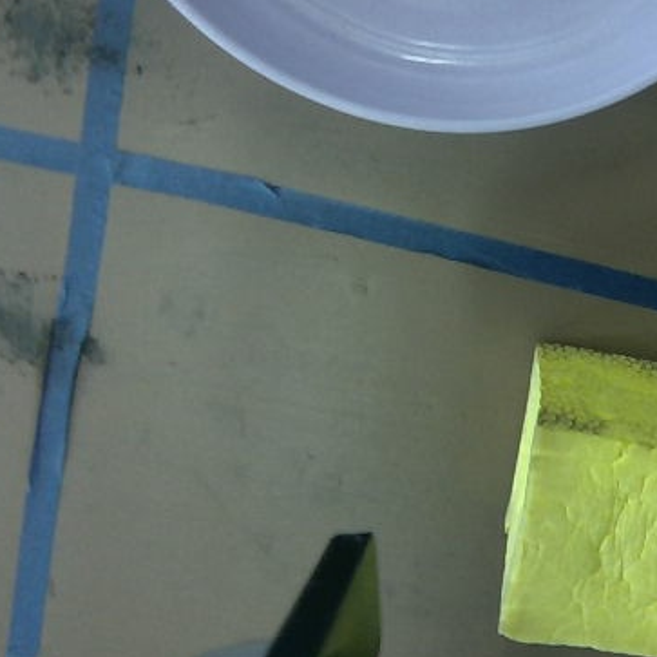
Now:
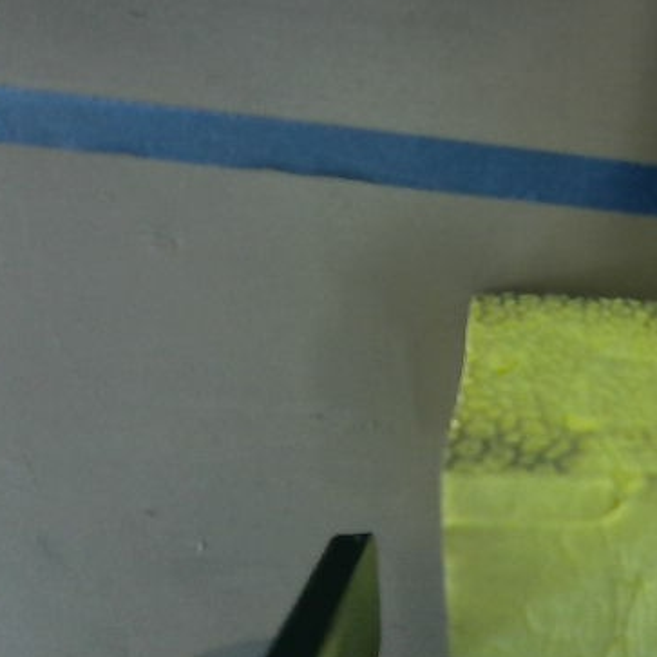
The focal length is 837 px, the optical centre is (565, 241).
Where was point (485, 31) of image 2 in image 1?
[569, 193]
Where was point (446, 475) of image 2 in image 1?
[538, 428]
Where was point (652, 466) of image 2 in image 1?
[641, 438]
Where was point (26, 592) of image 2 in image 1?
[219, 500]
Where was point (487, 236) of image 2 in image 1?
[551, 308]
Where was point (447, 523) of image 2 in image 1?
[535, 453]
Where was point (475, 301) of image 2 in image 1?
[539, 346]
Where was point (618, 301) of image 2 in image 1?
[622, 357]
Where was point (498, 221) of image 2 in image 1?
[559, 300]
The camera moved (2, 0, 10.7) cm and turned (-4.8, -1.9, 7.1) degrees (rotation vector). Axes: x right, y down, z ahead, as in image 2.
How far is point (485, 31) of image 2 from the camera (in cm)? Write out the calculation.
Same point in image 1: (569, 193)
Lens distortion: small
Without the rotation = (569, 193) rotated by (4.8, 1.9, -7.1) degrees = (586, 120)
Parallax in x = 586 − 485 = 101 px
Pixels from centre = 586 − 565 = 21 px
Depth = (focal length × move right − pixels from centre × move ahead) ÷ parallax = (837 × 2 − 21 × 10.7) ÷ 101 = (1674 − 224.7) ÷ 101 = 1449.3 ÷ 101 = 14.3 cm
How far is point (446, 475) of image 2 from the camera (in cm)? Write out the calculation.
Same point in image 1: (538, 428)
Lens distortion: small
Without the rotation = (538, 428) rotated by (4.8, 1.9, -7.1) degrees = (585, 356)
Parallax in x = 585 − 446 = 139 px
Pixels from centre = 585 − 565 = 20 px
Depth = (focal length × move right − pixels from centre × move ahead) ÷ parallax = (837 × 2 − 20 × 10.7) ÷ 139 = (1674 − 214) ÷ 139 = 1460 ÷ 139 = 10.5 cm
